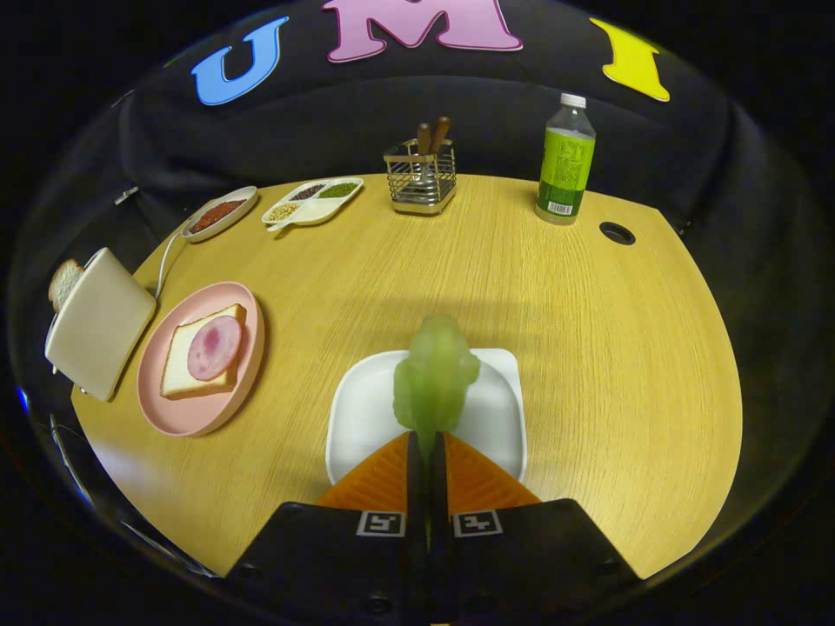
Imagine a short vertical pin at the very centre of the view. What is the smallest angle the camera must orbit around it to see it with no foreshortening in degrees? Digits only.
53
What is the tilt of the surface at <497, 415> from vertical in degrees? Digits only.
89
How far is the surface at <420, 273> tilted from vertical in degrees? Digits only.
90
